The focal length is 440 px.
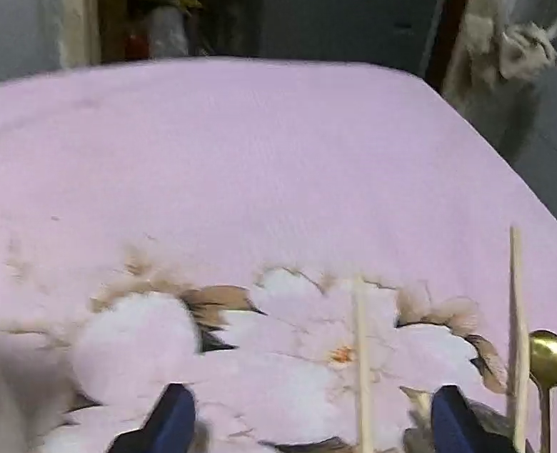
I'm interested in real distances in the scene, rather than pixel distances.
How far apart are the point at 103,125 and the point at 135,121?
0.022 m

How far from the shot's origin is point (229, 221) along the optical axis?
0.216 m

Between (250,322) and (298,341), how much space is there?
0.067 feet

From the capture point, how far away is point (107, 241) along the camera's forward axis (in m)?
0.198

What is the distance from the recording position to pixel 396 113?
1.108ft

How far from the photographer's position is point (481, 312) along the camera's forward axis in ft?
0.619

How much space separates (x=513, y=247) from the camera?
228 mm

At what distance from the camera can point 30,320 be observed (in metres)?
0.161

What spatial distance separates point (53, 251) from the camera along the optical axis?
19.0 cm

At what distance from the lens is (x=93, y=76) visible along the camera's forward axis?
33.8 centimetres

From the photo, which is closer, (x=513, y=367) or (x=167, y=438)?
(x=167, y=438)

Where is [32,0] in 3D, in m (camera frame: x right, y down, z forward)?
(-0.366, -0.343, 0.516)

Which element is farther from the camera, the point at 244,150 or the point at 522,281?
the point at 244,150

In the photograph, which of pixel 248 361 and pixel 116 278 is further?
pixel 116 278

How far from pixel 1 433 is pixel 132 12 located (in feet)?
5.249

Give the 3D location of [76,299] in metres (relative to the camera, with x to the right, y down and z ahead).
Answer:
(-0.086, 0.028, 0.171)

